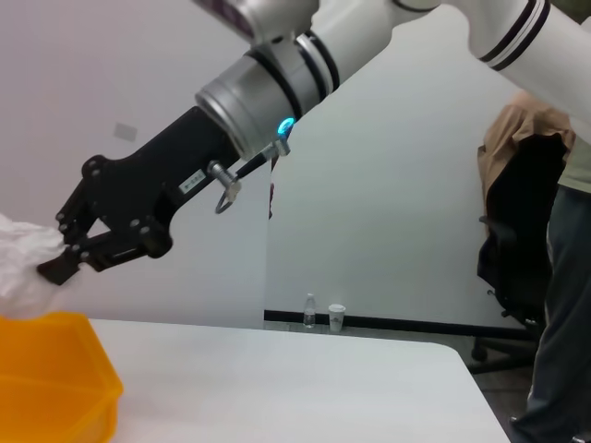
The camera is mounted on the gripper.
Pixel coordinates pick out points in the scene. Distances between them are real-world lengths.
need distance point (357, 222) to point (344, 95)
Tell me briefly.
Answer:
About 58 cm apart.
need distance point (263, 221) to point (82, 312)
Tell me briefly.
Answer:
About 29 cm apart.
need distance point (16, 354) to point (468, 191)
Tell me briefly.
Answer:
About 235 cm apart.
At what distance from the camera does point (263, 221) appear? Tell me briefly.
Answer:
About 80 cm.
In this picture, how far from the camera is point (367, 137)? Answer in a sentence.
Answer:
It's about 250 cm away.
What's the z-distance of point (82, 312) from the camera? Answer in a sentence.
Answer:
The depth is 81 cm.
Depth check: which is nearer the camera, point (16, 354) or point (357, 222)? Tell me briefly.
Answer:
point (16, 354)
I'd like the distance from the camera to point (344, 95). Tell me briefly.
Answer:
Somewhere near 246 cm.
